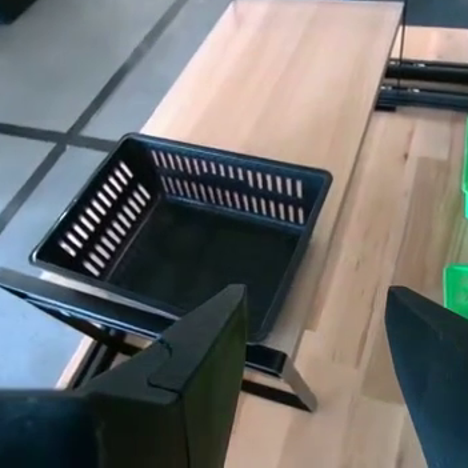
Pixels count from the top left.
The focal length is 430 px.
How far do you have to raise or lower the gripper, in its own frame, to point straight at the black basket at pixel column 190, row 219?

Down 44 mm.

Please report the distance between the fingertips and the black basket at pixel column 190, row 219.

225 mm.

